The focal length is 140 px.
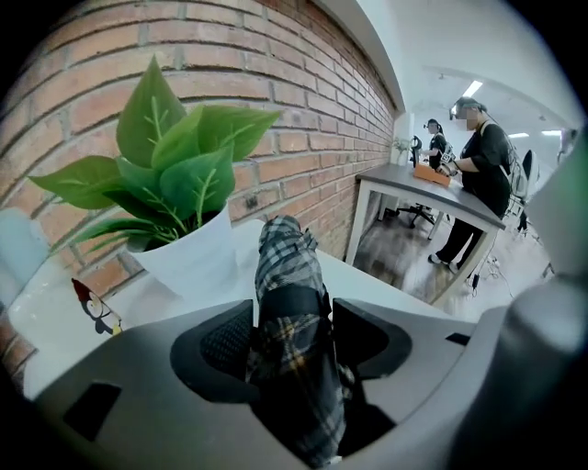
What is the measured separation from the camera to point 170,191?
0.304 ft

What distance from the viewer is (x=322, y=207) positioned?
549 mm

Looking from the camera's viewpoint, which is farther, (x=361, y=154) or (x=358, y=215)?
(x=358, y=215)

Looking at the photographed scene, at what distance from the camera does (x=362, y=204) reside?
2.547ft

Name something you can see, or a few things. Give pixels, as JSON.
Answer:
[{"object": "umbrella", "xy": [286, 275]}, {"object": "tabletop", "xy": [386, 289]}]

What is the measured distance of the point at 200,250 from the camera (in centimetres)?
11.8

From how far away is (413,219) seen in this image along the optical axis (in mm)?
1517

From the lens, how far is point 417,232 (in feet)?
4.764

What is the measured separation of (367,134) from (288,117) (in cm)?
68.6

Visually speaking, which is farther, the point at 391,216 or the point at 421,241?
the point at 391,216

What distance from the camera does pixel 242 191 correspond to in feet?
0.941

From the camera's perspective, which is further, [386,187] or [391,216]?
[391,216]

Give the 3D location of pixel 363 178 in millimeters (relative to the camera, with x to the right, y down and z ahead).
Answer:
(378, -307, 695)

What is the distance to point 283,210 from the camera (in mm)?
396

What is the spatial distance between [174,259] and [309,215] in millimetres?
435

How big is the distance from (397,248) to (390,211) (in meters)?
0.747

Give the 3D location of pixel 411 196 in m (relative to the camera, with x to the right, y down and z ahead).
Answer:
(0.591, -0.188, 0.575)

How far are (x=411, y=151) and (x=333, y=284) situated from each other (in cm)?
209.8
